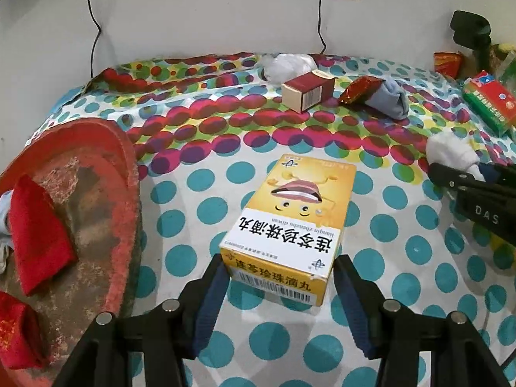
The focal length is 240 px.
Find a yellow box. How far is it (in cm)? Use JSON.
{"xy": [281, 244], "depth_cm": 10.1}
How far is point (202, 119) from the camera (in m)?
0.24
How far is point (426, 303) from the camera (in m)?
0.13
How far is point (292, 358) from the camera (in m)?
0.12
